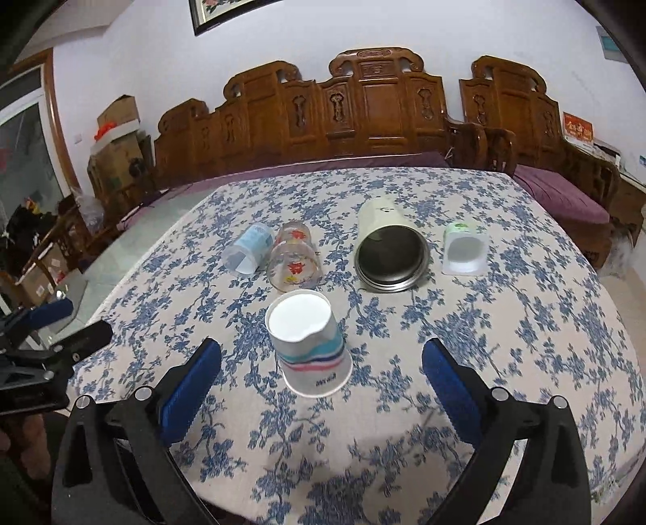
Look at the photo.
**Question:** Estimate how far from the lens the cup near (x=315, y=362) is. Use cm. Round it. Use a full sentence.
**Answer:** From the viewpoint of this photo, the cup near (x=315, y=362) is 18 cm away.

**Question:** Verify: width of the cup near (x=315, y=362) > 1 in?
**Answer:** yes

